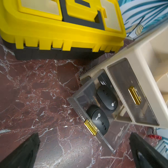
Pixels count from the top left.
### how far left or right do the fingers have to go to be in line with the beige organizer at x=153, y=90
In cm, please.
15.1 cm to the right, roughly.

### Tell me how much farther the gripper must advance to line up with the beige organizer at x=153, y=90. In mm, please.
Close to 114 mm.

